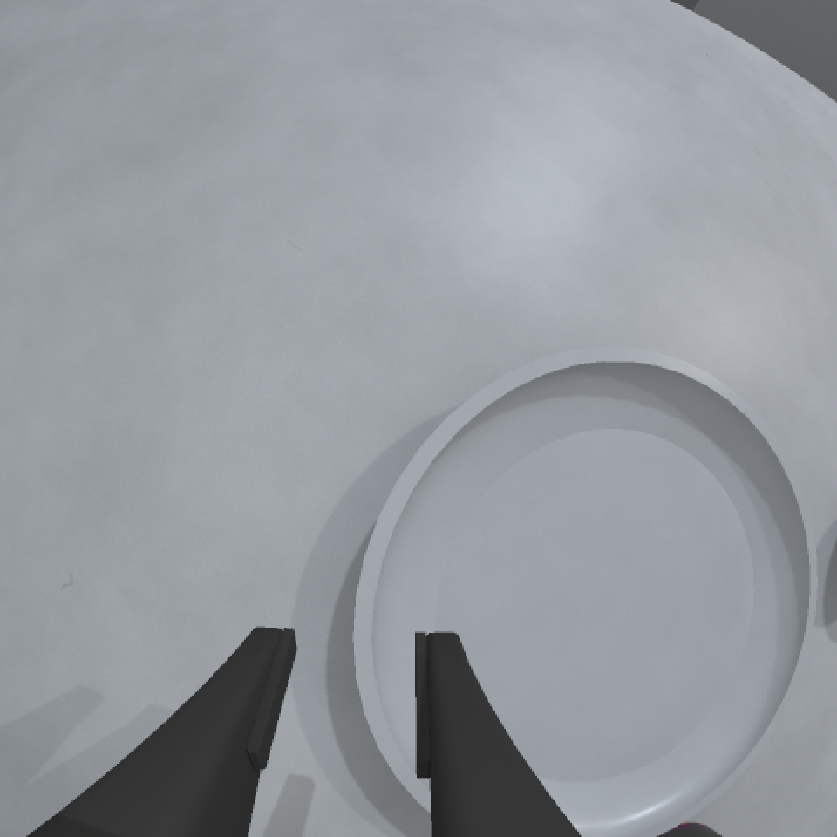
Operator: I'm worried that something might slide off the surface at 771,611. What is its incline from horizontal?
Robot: 23 deg
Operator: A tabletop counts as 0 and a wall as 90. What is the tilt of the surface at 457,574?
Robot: 0 deg
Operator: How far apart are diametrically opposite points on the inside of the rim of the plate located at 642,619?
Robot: 0.159m
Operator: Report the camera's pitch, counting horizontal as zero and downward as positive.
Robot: 76 deg
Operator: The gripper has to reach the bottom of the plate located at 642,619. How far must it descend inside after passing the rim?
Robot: 0.014m
